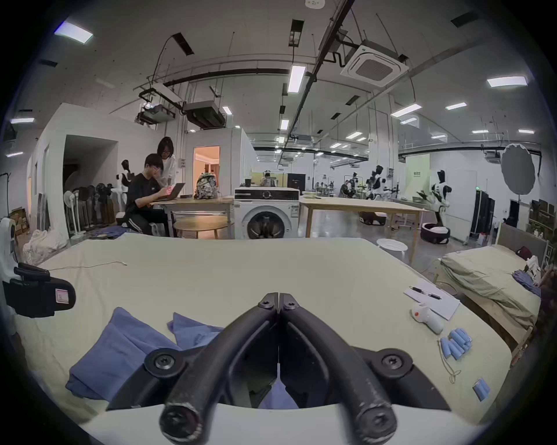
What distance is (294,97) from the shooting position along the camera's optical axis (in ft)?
21.098

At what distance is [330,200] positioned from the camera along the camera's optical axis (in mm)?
1753

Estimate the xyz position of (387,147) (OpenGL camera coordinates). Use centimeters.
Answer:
(435.5, 299.4, -524.4)

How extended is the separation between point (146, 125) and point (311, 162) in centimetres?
772.4

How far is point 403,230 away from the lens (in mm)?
3437

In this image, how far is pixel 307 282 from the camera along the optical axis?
55.9cm

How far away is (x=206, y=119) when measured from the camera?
464.0 centimetres

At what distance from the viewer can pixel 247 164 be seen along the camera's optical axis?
7.407 metres

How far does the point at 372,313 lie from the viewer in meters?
0.381

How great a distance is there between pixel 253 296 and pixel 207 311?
149 mm

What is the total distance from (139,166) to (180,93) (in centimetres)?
307.5

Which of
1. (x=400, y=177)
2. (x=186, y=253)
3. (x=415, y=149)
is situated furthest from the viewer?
(x=415, y=149)

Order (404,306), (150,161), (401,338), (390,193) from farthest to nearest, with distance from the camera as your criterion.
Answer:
1. (390,193)
2. (150,161)
3. (404,306)
4. (401,338)

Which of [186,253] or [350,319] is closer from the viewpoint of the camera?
[350,319]

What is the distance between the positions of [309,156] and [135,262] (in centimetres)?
866.0

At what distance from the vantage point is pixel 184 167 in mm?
5785

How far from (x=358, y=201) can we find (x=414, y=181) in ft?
12.173

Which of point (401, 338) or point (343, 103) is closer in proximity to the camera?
point (401, 338)

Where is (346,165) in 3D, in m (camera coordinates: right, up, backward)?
(3.544, 2.941, -7.773)

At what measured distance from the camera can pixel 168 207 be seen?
1612 millimetres

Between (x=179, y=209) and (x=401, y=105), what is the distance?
9.161 meters

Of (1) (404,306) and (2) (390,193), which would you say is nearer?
(1) (404,306)

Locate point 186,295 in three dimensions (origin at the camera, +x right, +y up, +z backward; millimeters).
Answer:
(-290, -233, -438)
